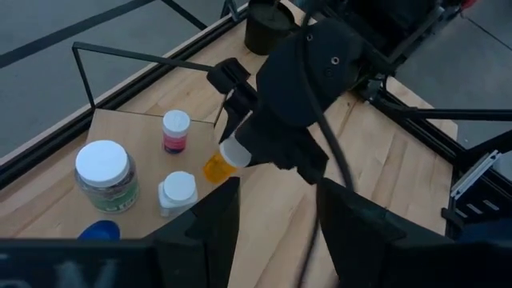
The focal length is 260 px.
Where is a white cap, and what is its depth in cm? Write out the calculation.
Pixel: (102, 163)
Edge pixels: (92, 142), (113, 185)
Apparent span = √((113 − 92)² + (185 − 142)²) = 48 px
Actual span ≈ 5.2 cm
Distance = focal length × actual span ÷ apparent span = 260 × 5.2 ÷ 48 = 28.2 cm
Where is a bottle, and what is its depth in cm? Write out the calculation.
Pixel: (177, 188)
Edge pixels: (158, 196), (196, 190)
Apparent span = √((196 − 158)² + (196 − 190)²) = 38 px
Actual span ≈ 4.8 cm
Distance = focal length × actual span ÷ apparent span = 260 × 4.8 ÷ 38 = 32.8 cm
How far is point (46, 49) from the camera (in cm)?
142.5
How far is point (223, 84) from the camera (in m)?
0.294
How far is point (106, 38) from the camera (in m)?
1.593
